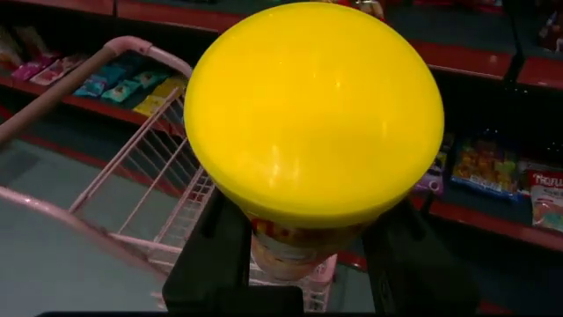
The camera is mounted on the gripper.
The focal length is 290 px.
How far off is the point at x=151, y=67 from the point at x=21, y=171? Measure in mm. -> 1166
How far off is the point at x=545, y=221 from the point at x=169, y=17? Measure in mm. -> 1051
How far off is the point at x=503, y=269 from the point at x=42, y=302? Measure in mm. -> 1810
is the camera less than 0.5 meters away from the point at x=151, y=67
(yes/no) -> No.
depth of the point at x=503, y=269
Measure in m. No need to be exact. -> 1.04
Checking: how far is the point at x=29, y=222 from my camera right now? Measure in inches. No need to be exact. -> 55
